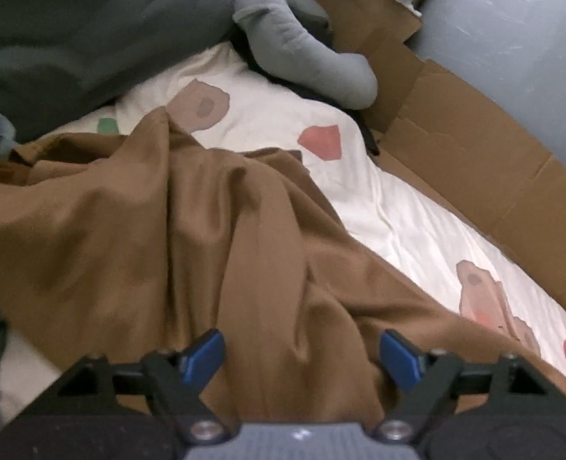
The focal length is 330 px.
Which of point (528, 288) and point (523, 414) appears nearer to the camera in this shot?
point (523, 414)

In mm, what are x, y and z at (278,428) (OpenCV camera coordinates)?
(-1, 41, 57)

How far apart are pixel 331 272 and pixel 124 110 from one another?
1.117 feet

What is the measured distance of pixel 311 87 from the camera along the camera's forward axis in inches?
17.06

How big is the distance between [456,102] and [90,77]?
582mm

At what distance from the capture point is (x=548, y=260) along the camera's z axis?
446mm

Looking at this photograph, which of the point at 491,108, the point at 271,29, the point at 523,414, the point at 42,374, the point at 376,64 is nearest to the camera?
the point at 523,414

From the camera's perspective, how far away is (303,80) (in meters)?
0.423

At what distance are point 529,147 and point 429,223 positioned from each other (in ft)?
0.844

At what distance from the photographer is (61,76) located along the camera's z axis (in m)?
0.280

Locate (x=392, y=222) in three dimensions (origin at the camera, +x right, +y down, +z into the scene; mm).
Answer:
(141, -11, 398)

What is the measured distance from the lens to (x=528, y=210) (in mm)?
460

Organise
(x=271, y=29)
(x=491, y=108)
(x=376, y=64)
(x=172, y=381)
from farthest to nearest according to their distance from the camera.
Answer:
(x=376, y=64), (x=491, y=108), (x=271, y=29), (x=172, y=381)

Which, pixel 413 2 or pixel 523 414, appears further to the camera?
pixel 413 2

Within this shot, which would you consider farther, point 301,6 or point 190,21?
point 301,6

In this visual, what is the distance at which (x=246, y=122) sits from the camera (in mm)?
384

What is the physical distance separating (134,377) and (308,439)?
2.31 inches

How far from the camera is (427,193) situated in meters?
0.563

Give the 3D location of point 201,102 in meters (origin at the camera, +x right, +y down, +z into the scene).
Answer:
(-0.105, -0.164, 0.378)

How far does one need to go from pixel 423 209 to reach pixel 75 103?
1.663 ft

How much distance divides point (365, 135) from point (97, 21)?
43.7 centimetres

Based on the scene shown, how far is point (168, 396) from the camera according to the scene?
0.228 feet

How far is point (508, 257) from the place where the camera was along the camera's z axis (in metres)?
0.504
